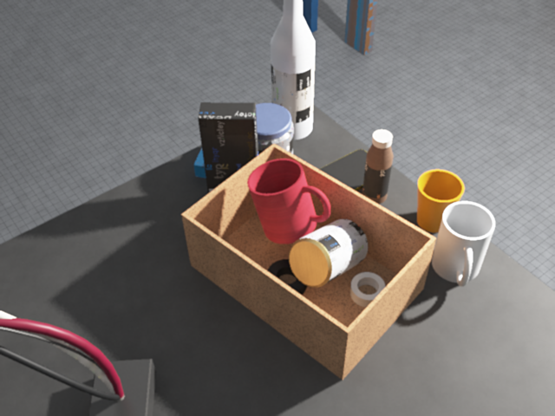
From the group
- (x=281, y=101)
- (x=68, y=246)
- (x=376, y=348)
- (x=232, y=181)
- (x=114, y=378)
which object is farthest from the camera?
(x=281, y=101)

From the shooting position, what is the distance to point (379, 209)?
94.0cm

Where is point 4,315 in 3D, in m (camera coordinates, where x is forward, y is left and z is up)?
(0.684, 0.287, -0.113)

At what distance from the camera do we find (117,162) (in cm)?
251.5

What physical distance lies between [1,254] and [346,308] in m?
0.56

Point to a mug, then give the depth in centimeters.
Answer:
(462, 248), 93.5 centimeters

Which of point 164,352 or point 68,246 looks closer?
point 164,352

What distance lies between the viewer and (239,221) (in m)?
1.06

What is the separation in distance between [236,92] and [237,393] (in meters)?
2.07

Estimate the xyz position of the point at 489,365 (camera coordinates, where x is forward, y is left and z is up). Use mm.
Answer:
(899, -293, -217)

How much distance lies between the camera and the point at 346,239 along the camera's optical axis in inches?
37.14

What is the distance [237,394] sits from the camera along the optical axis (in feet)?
2.87

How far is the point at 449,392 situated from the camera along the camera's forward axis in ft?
2.87

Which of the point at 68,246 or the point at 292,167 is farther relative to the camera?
the point at 68,246

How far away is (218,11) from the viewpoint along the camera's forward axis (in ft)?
10.64

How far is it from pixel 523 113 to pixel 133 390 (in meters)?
2.28

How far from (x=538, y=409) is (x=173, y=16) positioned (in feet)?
9.17

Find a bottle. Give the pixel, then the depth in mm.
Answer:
[378,167], 1043 mm

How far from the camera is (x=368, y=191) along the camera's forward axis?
1.09 metres
